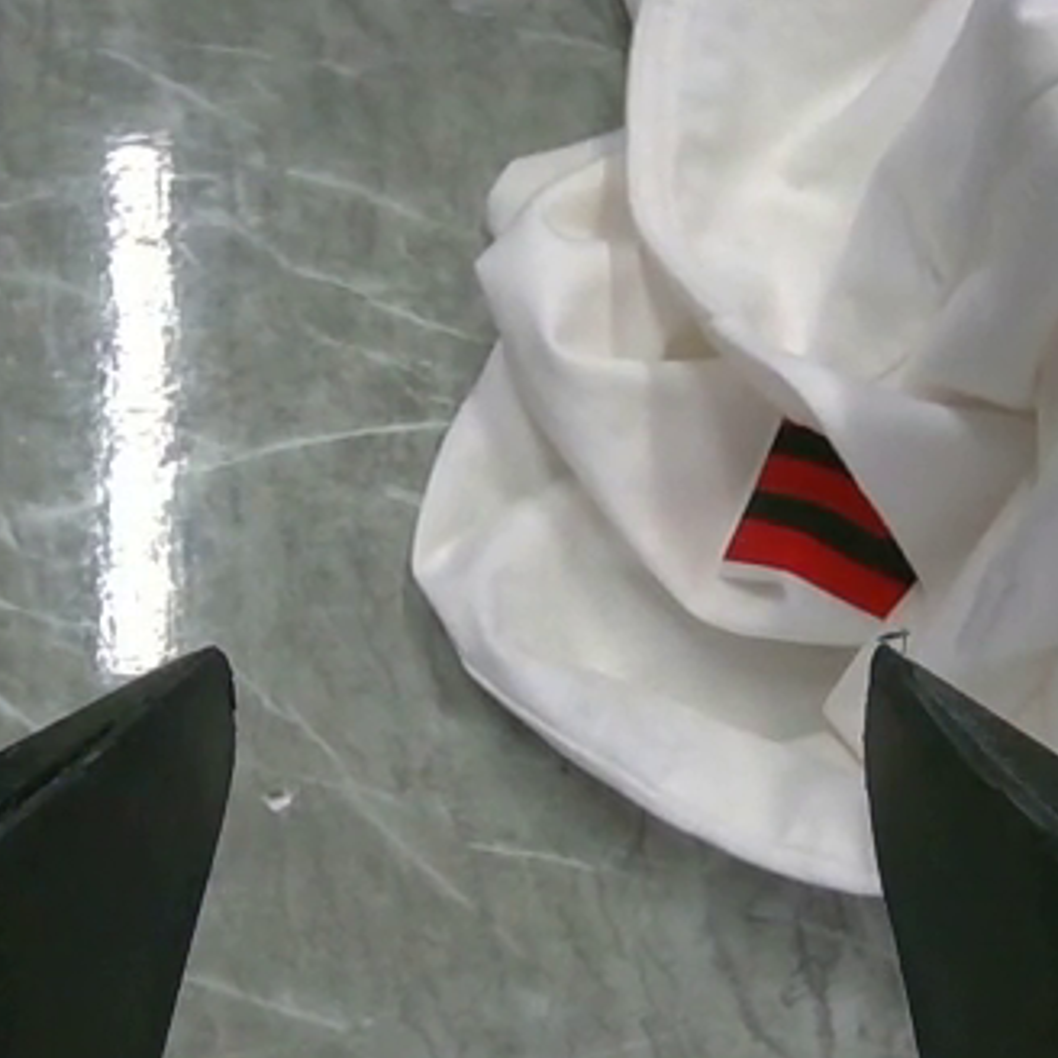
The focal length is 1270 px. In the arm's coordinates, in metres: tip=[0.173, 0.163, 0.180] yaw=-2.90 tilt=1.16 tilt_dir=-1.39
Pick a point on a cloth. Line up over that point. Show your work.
Cloth: at (972, 311)
Going straight down, the gripper lands at: (486, 802)
Gap right in the picture ≈ 0.083 m
Gap up in the picture ≈ 0.081 m
Picture right, in the arm's axes = (cos(yaw), sin(yaw)) = (cos(-2.90), sin(-2.90)) = (-0.971, -0.239)
Picture up, in the arm's axes = (-sin(yaw), cos(yaw)) = (0.239, -0.971)
Move = gap right * picture right + gap up * picture up = 0.083 * (-0.971, -0.239) + 0.081 * (0.239, -0.971) = (-0.061, -0.098) m
Target = tip + move = (0.173, 0.163) + (-0.061, -0.098) = (0.112, 0.065) m
Length of the move = sqrt((-0.061)^2 + (-0.098)^2) = 0.115 m
Already lined up (within 0.02 m)? 0.115 >= 0.02, so no
